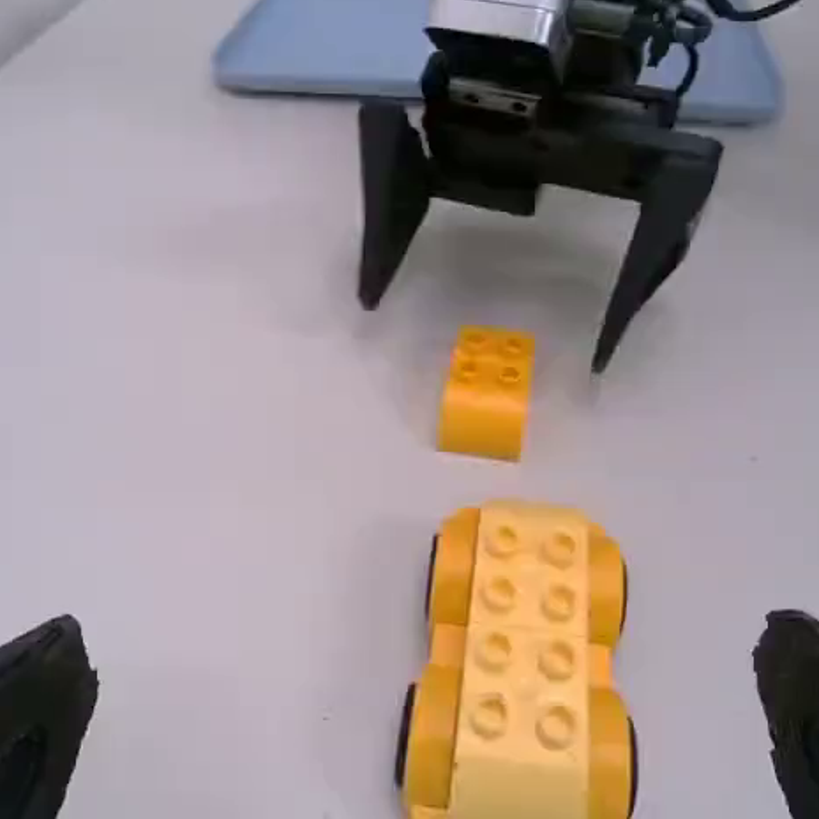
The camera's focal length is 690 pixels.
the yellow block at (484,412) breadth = 0.031m
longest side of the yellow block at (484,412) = 0.052m
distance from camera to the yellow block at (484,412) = 0.256m
